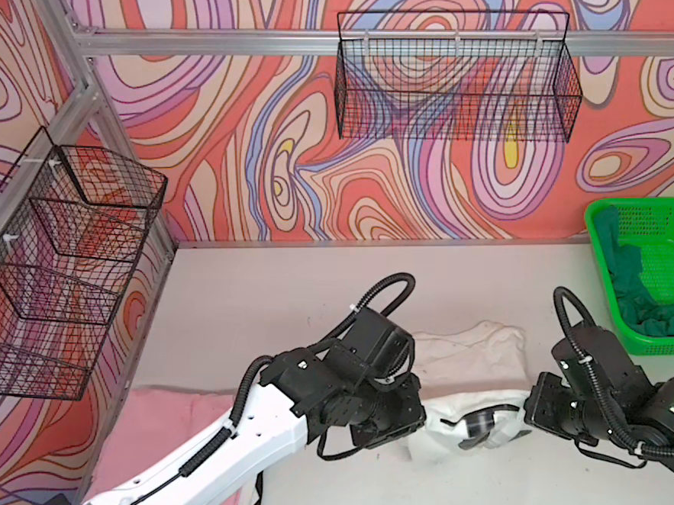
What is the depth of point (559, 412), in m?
0.667
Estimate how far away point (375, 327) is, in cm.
59.1
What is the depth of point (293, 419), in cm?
50.3
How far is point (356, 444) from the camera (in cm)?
69.5
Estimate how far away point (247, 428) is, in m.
0.491
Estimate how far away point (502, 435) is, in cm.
83.0
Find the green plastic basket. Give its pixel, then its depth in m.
(659, 262), 1.215 m
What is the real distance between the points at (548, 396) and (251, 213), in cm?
81.0
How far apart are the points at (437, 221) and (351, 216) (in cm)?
19.3
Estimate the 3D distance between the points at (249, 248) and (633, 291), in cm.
85.3
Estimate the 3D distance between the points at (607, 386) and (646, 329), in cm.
48.4
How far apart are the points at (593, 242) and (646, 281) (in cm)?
15.3
